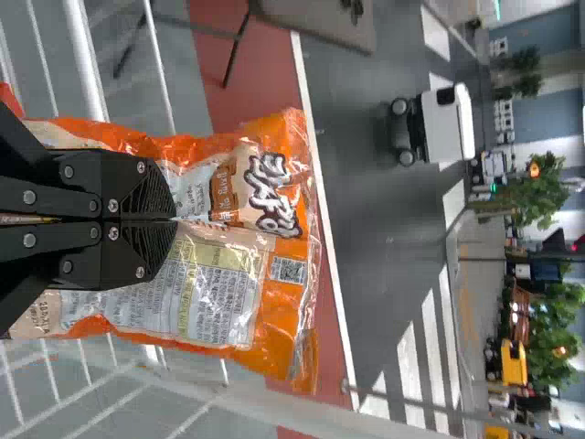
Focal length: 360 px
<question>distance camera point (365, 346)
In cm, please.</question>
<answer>That's 296.7 cm.</answer>
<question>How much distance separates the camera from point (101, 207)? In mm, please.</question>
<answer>I'd say 122 mm.</answer>
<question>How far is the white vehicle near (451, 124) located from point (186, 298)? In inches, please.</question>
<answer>Just about 143.6 in.</answer>
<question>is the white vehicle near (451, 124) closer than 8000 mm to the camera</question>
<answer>Yes.</answer>
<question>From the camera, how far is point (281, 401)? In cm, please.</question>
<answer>Around 26.6 cm.</answer>
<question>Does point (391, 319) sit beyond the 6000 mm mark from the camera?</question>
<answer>No.</answer>
